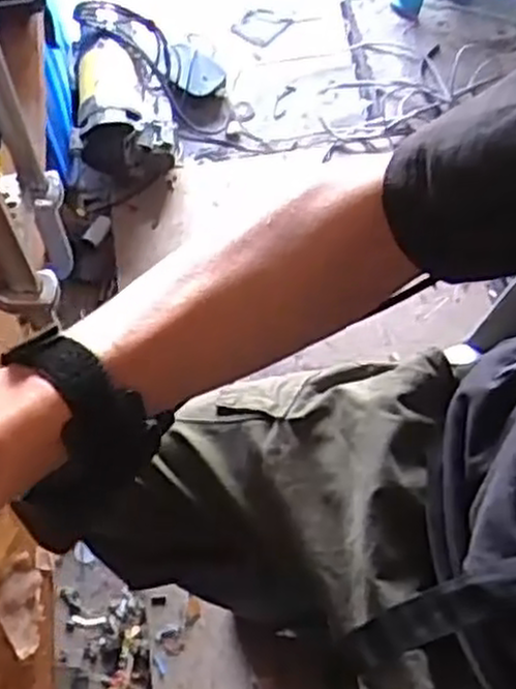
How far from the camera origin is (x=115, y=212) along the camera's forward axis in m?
1.43

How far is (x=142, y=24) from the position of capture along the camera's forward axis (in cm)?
151.8

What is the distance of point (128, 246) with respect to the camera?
1417 millimetres

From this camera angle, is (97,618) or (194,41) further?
(194,41)

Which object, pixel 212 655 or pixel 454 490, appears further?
pixel 212 655

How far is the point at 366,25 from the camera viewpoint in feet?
5.30

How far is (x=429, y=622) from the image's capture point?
53.6cm

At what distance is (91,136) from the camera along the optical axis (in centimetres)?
140.0

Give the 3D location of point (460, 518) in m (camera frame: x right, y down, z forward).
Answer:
(0.144, 0.124, 0.583)

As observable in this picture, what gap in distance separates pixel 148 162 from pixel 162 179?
0.04 metres

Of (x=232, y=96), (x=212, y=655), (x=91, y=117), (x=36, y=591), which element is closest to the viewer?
(x=36, y=591)

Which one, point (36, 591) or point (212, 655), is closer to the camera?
point (36, 591)

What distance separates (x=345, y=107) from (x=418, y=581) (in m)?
1.13

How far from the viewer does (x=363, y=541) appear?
1.919 ft

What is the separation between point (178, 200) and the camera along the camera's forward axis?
1.44 metres

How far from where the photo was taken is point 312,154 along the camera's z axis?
4.849 ft

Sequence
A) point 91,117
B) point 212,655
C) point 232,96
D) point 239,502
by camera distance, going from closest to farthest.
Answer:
point 239,502
point 212,655
point 91,117
point 232,96

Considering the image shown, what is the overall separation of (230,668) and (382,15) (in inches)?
49.23

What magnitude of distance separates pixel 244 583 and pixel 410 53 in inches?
45.29

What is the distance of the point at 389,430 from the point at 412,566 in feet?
0.33

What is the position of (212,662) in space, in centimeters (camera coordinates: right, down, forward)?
(-6.2, 42.9, 110.2)

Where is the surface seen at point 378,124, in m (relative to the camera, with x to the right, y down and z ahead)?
(0.224, -0.408, 1.490)

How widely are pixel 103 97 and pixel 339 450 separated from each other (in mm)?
987
